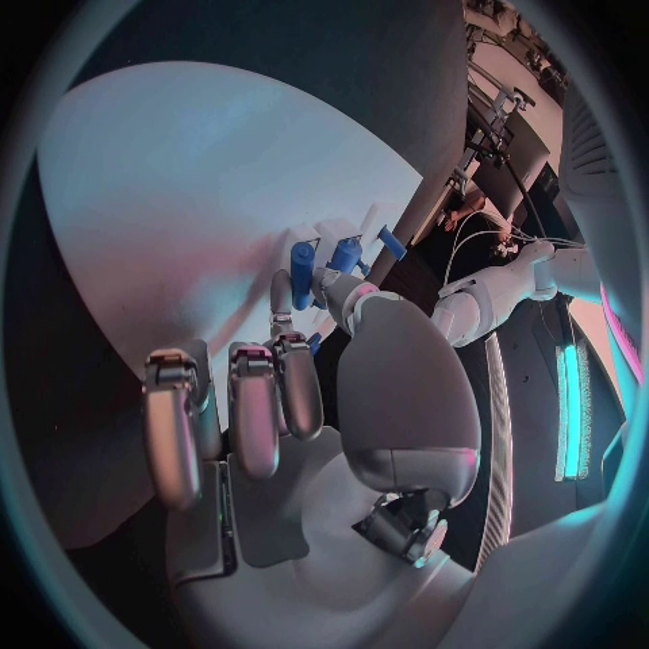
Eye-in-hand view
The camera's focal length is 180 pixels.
Q: How far is point column 395, row 249 from me, looking through this camera? Round it.
A: 0.22 m.
Q: which is deeper point column 363, row 269 or point column 260, row 196
A: Point column 363, row 269.
Q: whats closer to the camera point column 296, row 254 or point column 260, row 331
A: Point column 296, row 254.
Q: What's the as-the-crow-flies distance from point column 204, row 245 to point column 184, row 257? Round it.
A: 0.01 m.
Q: Along the viewing direction, how far away is point column 204, row 245? Round it.
A: 0.07 m.
